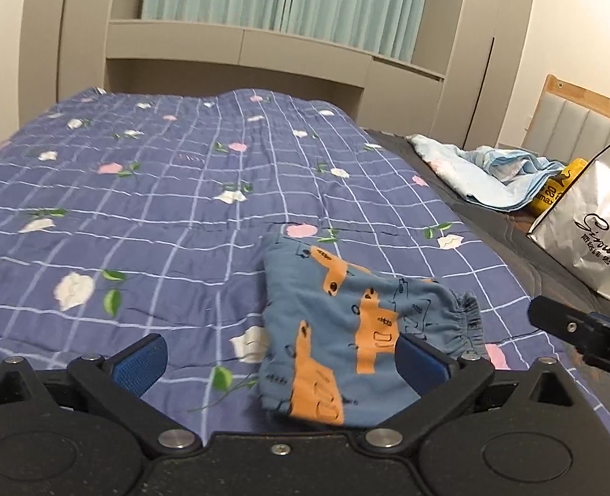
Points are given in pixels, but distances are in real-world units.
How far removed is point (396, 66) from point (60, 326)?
1979 mm

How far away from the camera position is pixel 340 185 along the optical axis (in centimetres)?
64.8

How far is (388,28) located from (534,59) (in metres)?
1.01

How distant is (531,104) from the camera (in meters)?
1.77

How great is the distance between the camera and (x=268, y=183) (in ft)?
1.91

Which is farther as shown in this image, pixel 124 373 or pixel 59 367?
pixel 59 367

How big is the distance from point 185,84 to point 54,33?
2.713 feet

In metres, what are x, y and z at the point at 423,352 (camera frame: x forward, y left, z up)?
(0.115, -0.042, -0.036)

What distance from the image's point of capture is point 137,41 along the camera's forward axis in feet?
4.64

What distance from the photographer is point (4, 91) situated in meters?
1.20

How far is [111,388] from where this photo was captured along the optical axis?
7.3cm

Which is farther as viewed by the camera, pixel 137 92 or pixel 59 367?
pixel 137 92

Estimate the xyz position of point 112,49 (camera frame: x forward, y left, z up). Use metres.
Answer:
(1.399, 0.960, 1.021)

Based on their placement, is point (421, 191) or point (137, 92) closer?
point (421, 191)

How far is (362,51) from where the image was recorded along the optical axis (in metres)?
1.67

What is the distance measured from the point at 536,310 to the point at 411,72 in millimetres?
1951

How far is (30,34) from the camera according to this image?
1.18 metres

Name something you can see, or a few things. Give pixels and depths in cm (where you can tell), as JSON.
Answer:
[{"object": "purple checked bedspread", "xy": [135, 209], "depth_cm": 44.9}, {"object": "small blue pants", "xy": [343, 327], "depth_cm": 28.5}, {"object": "white shopping bag", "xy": [598, 233]}]
